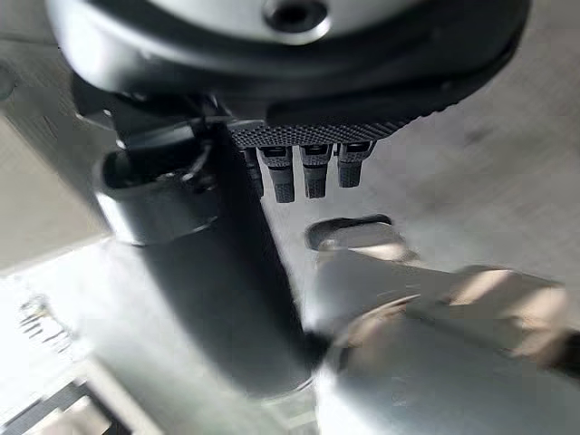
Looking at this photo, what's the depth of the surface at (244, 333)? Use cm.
About 7.5 centimetres
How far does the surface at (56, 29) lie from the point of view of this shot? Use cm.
About 4.4 centimetres
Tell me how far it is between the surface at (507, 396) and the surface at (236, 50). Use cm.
About 10.6 centimetres
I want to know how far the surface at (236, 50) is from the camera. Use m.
About 0.044 metres
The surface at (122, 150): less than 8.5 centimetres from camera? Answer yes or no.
Yes
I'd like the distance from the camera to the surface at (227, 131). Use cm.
About 6.2 centimetres
